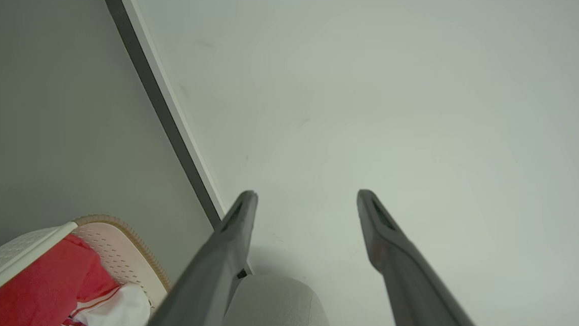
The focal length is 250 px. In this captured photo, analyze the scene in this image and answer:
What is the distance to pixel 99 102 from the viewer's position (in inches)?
20.43

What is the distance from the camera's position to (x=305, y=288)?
697 millimetres

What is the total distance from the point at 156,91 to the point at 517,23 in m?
0.778

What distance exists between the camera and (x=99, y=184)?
49.1 centimetres

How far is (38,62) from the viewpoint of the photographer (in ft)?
1.376

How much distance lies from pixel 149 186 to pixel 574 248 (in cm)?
113.6

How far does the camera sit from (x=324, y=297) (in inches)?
34.69

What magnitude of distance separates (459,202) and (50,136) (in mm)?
880

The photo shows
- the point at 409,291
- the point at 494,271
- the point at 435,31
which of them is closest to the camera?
the point at 409,291

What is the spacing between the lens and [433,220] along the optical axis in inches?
25.49

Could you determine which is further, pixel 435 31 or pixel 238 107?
pixel 238 107

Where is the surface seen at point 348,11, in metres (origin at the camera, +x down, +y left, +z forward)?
(-0.291, -0.114, 0.480)

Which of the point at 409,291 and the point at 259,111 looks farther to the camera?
the point at 259,111

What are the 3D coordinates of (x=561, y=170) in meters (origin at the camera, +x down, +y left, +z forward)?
(0.016, -0.631, 0.519)

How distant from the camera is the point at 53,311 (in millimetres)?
269

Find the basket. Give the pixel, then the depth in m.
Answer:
[124, 248], 0.392 m

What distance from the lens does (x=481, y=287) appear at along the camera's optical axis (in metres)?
0.716

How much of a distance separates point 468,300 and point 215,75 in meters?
1.012
